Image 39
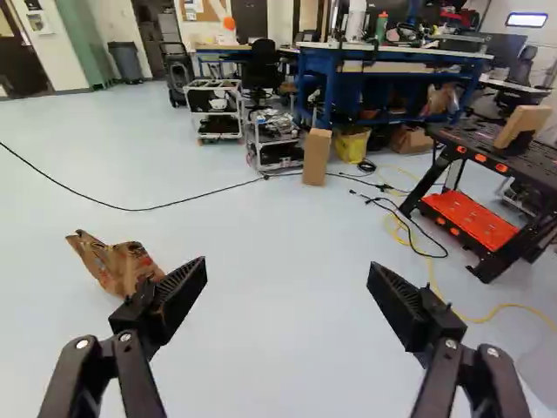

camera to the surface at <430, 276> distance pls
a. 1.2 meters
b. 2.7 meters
a
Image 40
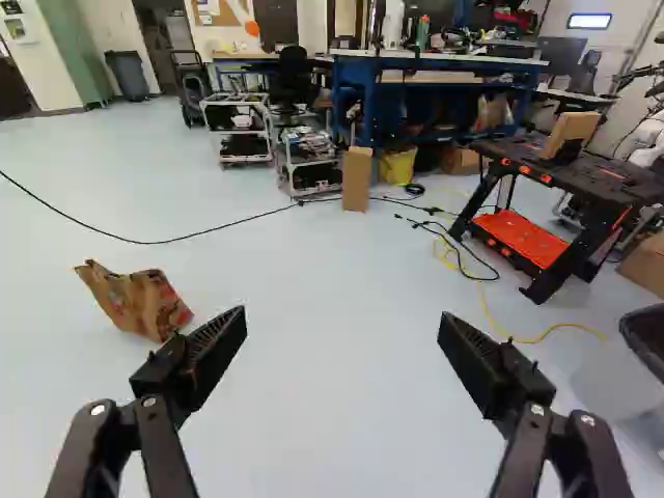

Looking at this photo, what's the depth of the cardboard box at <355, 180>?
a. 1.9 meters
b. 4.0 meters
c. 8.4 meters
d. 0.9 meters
a
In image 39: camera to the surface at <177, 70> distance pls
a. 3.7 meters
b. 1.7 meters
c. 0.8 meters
a
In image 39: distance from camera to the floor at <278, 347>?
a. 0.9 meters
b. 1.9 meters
a
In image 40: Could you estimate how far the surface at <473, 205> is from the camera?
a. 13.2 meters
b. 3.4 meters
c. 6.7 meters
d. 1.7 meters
d
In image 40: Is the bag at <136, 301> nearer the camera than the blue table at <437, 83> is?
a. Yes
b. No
a
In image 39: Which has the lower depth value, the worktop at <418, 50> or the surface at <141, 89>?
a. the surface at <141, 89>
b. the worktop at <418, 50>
b
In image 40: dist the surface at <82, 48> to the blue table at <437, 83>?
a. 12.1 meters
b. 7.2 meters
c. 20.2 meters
b
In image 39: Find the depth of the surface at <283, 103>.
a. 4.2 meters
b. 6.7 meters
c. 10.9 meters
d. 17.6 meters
a
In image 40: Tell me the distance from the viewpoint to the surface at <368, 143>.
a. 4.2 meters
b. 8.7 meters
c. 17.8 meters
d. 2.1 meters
d
